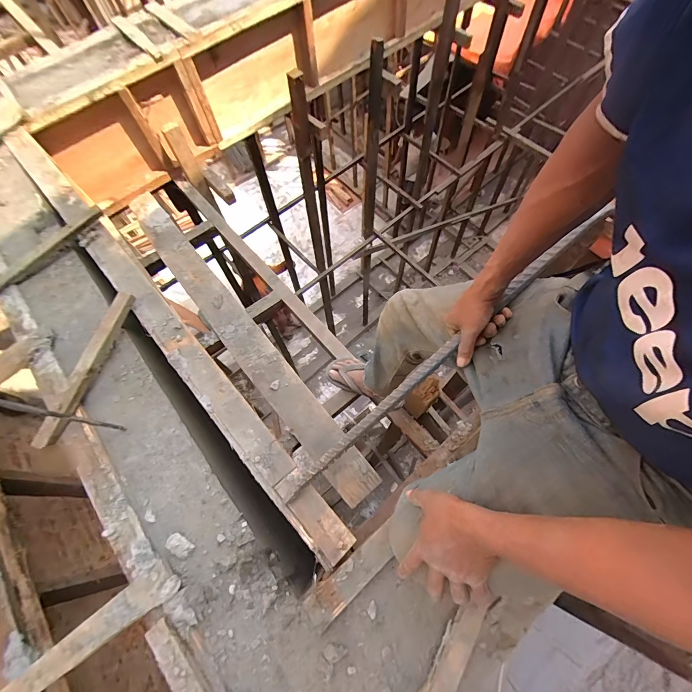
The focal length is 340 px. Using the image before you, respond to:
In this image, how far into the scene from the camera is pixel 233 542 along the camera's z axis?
23.40 inches

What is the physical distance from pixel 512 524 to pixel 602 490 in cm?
12.1

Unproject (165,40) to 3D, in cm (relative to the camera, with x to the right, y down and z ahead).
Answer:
(-63.4, -107.4, 118.1)

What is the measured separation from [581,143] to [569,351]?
0.797 ft

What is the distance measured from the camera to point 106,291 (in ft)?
2.678

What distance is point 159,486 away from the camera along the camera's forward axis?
643 mm

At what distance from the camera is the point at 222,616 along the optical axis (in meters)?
0.556

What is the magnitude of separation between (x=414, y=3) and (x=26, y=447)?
2.904 metres

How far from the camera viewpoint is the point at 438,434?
3.398ft

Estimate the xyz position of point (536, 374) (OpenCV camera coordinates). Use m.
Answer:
(0.257, 0.038, 0.452)

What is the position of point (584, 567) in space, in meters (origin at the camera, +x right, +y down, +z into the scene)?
(0.192, 0.179, 0.270)

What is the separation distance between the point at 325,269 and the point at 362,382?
6.205 ft

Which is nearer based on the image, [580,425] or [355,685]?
[580,425]

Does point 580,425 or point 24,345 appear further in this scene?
point 24,345

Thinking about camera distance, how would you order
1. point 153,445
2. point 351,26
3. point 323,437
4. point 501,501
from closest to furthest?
point 501,501, point 153,445, point 323,437, point 351,26

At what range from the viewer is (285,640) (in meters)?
0.543

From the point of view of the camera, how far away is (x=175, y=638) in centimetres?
52.1

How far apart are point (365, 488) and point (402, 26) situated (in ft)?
7.131

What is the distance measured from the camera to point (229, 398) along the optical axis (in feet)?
2.279

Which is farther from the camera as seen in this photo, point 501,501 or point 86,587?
point 86,587

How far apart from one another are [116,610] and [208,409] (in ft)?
1.108

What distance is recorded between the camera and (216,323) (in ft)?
3.873

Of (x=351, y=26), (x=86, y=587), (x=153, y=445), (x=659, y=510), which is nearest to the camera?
(x=659, y=510)
